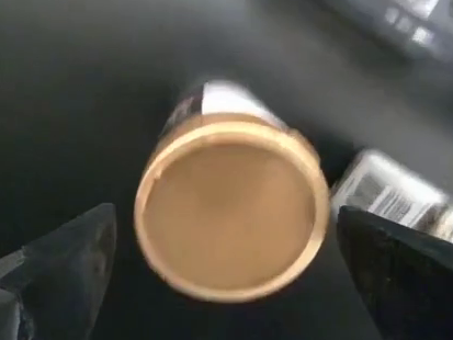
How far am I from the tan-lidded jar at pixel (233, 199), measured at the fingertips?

About 0.6 cm.

